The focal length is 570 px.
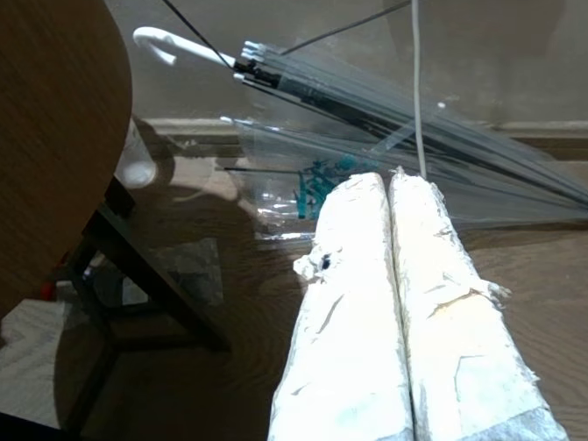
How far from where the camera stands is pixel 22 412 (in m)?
0.772

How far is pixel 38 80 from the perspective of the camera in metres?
0.303

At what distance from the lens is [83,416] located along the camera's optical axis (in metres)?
0.734

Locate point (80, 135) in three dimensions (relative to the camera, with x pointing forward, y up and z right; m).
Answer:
(0.343, 0.050, -0.125)

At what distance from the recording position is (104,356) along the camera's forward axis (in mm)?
759

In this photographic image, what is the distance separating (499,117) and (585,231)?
20.1 cm

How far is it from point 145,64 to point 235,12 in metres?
0.162

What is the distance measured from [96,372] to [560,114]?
715mm

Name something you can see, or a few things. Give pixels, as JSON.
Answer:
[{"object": "clear umbrella", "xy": [404, 145]}]

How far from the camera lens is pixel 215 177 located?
2.903ft

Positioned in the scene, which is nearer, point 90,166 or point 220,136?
point 90,166

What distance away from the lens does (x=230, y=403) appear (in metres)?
0.735

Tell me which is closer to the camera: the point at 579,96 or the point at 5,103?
the point at 5,103

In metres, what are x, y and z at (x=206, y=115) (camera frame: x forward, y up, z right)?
(0.854, 0.156, -0.128)

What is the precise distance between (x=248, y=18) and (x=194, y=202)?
0.998 ft

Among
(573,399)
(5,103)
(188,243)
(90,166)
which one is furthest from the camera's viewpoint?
(188,243)

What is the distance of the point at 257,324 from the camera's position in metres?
0.775

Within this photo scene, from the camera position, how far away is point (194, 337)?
0.755 metres
